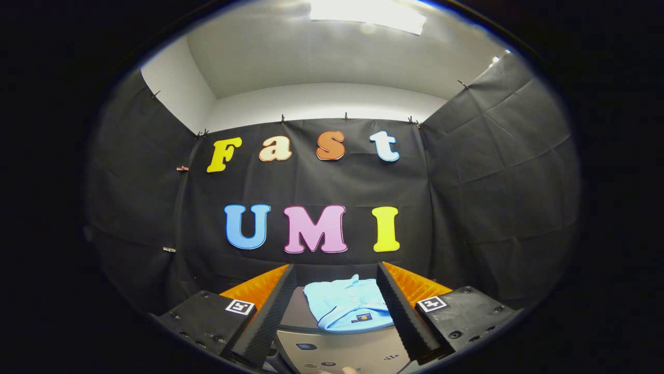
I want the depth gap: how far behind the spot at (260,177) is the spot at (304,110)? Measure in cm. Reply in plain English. Roughly 72.6 centimetres farther from the camera.
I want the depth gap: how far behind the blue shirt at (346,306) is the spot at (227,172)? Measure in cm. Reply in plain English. Roughly 71.2 centimetres farther from the camera.
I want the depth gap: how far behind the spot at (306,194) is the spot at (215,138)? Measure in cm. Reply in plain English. Roughly 18.1 centimetres farther from the camera.
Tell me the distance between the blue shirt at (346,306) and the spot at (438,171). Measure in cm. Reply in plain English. Roughly 97.5 centimetres in a straight line.
